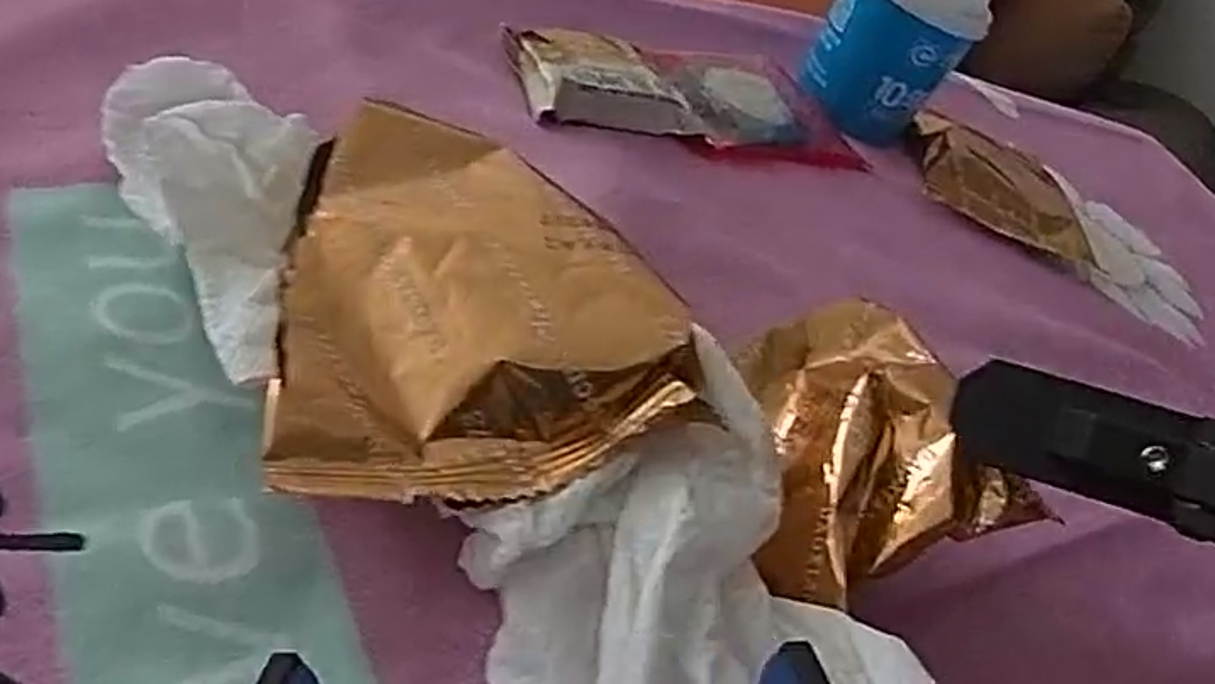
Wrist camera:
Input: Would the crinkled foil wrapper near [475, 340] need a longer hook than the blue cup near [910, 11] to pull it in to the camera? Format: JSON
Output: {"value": "no"}
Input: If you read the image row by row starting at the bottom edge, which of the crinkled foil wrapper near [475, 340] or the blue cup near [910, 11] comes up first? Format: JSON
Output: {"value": "the crinkled foil wrapper"}
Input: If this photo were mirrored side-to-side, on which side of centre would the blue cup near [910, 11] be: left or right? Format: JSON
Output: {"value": "left"}
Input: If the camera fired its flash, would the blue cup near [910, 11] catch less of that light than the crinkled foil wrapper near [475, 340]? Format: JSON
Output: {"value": "yes"}
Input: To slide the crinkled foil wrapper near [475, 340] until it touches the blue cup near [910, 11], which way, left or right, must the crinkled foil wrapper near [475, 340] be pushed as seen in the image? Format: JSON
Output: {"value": "right"}
